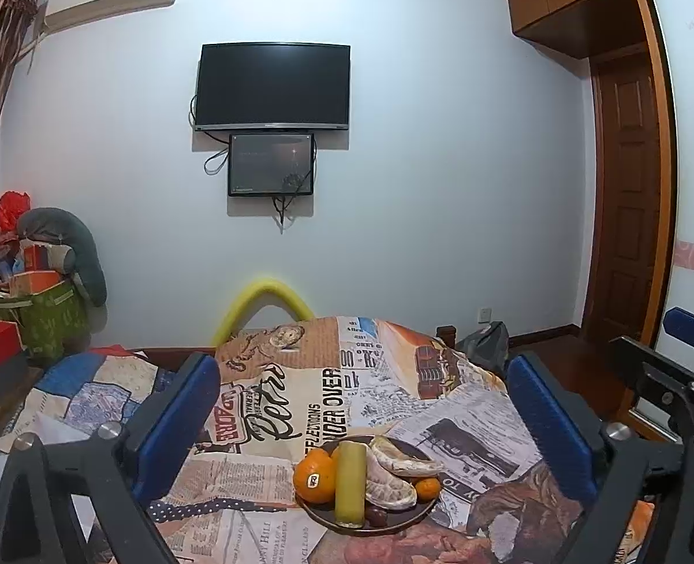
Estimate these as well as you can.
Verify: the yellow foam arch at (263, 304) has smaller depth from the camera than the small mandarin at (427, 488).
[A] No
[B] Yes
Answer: [A]
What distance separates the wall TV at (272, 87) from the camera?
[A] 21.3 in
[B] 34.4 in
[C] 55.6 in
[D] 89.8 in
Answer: [C]
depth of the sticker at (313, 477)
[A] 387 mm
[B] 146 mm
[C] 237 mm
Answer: [A]
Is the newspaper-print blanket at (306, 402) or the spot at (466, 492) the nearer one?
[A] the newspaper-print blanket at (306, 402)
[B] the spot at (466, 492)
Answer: [B]
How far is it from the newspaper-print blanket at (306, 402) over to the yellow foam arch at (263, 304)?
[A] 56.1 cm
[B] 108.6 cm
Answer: [B]
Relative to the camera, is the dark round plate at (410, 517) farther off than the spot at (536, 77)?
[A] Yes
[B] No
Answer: [B]
